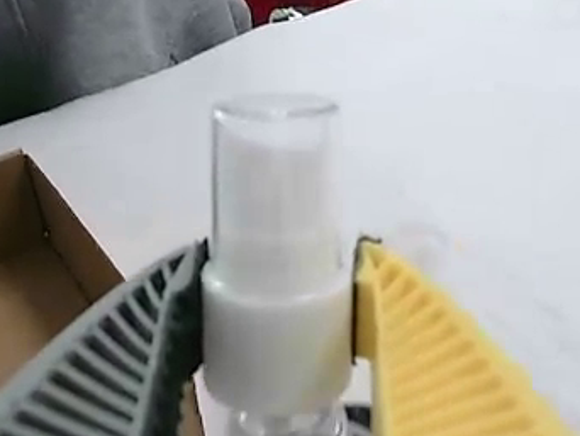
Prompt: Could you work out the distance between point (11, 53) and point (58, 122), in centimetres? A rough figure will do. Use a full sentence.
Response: The vector from point (11, 53) to point (58, 122) has a length of 6 cm.

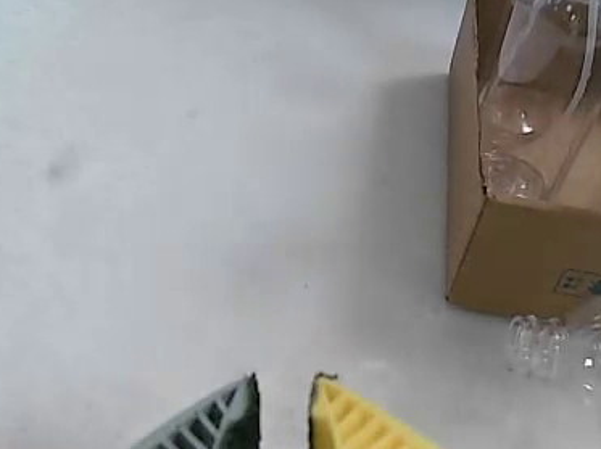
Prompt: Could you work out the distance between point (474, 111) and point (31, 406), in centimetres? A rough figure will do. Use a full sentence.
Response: The vector from point (474, 111) to point (31, 406) has a length of 17 cm.

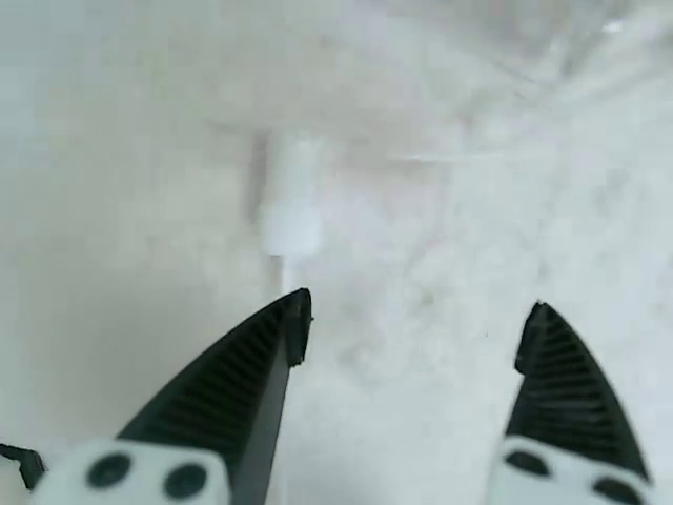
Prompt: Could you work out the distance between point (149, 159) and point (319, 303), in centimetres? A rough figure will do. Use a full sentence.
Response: The vector from point (149, 159) to point (319, 303) has a length of 8 cm.

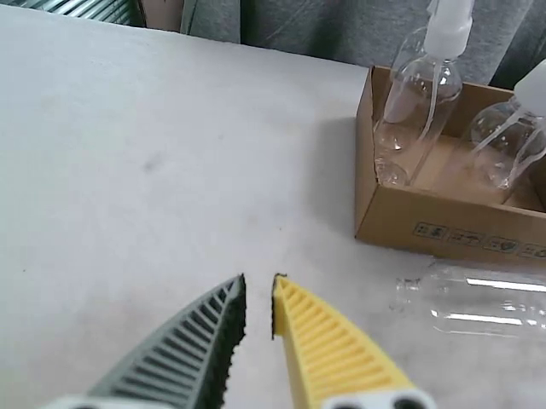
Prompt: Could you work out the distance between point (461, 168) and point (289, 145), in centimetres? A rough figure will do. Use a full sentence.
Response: The vector from point (461, 168) to point (289, 145) has a length of 14 cm.

